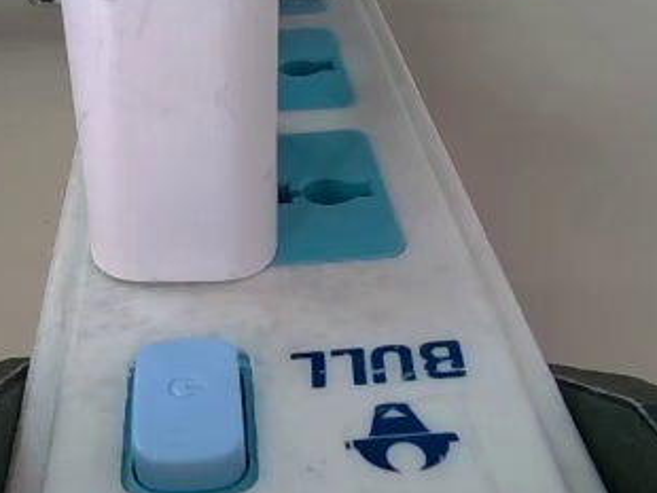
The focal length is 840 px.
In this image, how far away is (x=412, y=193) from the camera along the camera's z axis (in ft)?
0.362

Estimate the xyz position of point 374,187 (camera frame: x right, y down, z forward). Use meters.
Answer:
(0.006, -0.007, 0.110)

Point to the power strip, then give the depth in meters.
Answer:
[289,415], 0.079 meters

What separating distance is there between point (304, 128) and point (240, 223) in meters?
0.036

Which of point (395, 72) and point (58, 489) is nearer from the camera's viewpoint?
point (58, 489)

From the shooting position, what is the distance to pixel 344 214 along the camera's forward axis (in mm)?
106

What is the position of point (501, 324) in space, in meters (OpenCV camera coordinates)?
(0.018, 0.008, 0.091)

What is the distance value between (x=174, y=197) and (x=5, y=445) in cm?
3.0

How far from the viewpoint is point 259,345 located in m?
0.086

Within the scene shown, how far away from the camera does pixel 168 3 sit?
77 mm

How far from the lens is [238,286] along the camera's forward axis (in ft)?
0.306

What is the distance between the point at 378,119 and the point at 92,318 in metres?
0.056

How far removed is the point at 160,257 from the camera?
0.090 m

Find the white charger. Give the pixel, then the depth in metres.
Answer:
[168,37], 0.079 metres

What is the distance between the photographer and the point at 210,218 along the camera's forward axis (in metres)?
0.089

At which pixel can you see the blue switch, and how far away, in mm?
[187,415], 75 mm

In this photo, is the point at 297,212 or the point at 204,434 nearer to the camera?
the point at 204,434

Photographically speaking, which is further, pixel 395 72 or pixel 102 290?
pixel 395 72

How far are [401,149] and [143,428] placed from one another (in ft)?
0.199

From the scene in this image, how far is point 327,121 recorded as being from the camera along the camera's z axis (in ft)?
0.409
